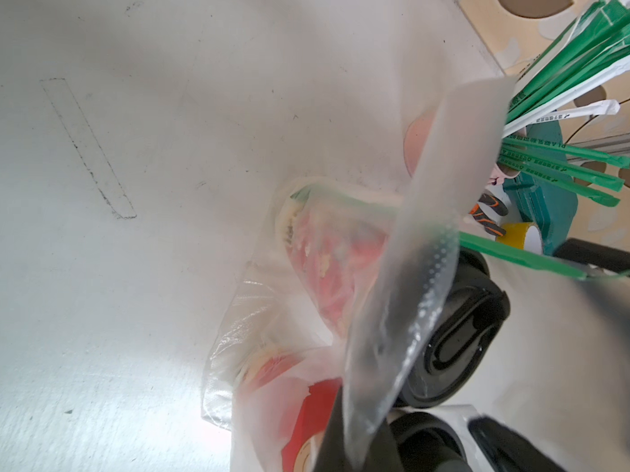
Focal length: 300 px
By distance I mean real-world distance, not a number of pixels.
Input: Quick check: how far is pixel (204, 191) from pixel (171, 368)? Reply in plain English.
Output: I get 12.8cm.
Input: Are the camera and pixel (171, 368) less than 50cm apart? Return a boolean.
Output: true
Input: How far off is pixel (361, 139) from whoever took this picture? Reply in plain English.
Output: Somewhere near 33.8cm.
